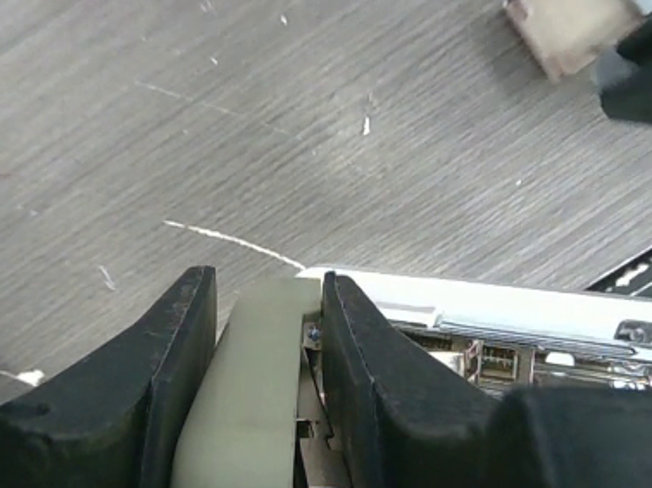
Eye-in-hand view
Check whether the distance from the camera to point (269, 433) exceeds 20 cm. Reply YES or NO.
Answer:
NO.
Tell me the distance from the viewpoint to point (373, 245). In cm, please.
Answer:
30.4 cm.
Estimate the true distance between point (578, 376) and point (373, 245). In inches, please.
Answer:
6.0 in.
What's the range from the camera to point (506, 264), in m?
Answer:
0.310 m.
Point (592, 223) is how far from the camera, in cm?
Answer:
31.0 cm.
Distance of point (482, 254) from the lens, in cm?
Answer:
30.9 cm.
